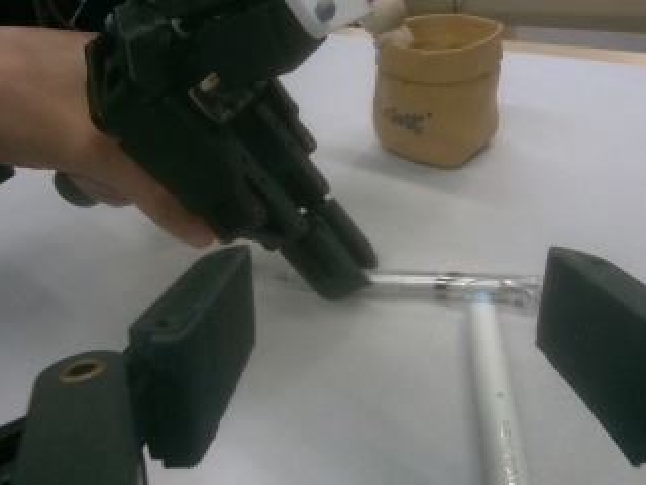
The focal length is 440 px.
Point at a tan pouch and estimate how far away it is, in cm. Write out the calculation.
Pixel: (437, 116)
Edges: (376, 86), (495, 93)
Size in pixels = √((495 - 376)² + (93 - 86)²) = 119 px
True size ≈ 7.5 cm
Depth = focal length · true size / size in pixels = 440 · 7.5 / 119 = 27.7 cm
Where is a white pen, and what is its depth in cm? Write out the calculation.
Pixel: (497, 435)
Edges: (476, 393), (512, 386)
Size in pixels = √((512 - 476)² + (393 - 386)²) = 37 px
True size ≈ 1.3 cm
Depth = focal length · true size / size in pixels = 440 · 1.3 / 37 = 15.5 cm
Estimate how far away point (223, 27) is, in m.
0.13
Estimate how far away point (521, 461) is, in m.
0.14
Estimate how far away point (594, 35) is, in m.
1.52
